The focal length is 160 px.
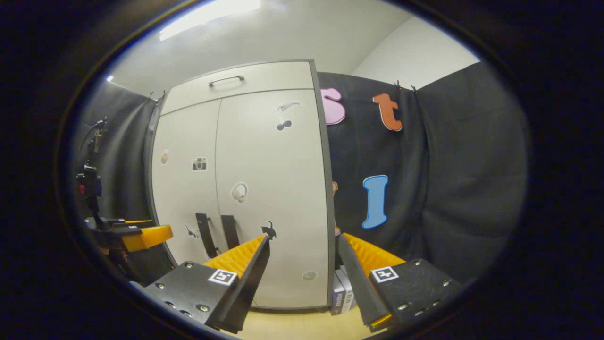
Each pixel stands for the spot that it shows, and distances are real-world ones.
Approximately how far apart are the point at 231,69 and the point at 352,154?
62.4 centimetres

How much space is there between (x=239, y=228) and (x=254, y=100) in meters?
0.352

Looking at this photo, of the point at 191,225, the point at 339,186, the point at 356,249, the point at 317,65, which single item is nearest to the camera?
the point at 356,249

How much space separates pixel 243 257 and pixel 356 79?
101.0 centimetres

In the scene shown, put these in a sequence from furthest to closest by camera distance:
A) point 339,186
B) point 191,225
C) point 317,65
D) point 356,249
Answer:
point 317,65
point 339,186
point 191,225
point 356,249

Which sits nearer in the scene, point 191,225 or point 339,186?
point 191,225

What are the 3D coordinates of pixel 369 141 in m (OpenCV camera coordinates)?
(0.317, -0.172, 0.660)

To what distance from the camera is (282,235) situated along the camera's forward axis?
0.313 metres

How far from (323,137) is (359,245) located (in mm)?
275

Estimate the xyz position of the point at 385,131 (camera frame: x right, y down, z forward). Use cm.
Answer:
(42.1, -24.2, 66.6)

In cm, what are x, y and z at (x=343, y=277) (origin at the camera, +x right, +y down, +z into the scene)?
(14.5, 42.3, 40.6)

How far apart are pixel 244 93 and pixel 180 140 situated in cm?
22.9

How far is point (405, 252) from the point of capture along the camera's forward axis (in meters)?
0.691

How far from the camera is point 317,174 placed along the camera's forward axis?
12.85 inches

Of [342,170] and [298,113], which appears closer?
[298,113]

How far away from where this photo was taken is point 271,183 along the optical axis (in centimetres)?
31.7

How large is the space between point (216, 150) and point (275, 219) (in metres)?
0.224

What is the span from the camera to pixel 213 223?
0.298 metres

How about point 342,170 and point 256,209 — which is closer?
point 256,209

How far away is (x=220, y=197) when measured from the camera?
304 mm

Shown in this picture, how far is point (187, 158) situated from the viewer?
30.4 centimetres

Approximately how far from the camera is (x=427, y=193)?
65.6 centimetres

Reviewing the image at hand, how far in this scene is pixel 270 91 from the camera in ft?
1.102
